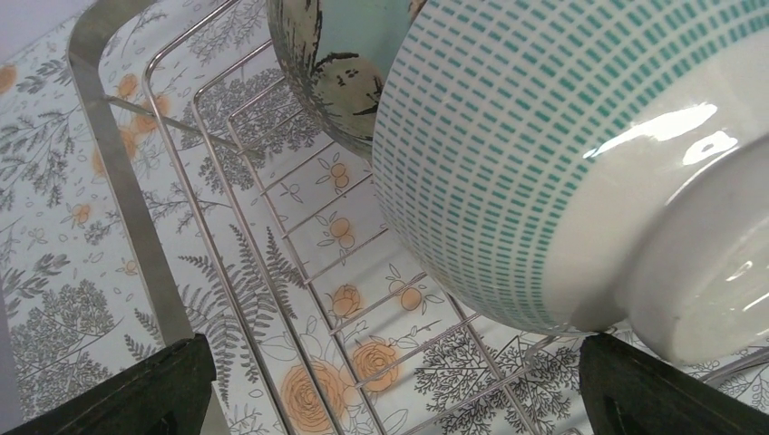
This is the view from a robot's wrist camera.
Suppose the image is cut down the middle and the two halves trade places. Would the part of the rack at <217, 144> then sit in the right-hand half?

yes

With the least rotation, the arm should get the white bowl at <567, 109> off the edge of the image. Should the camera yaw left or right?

left

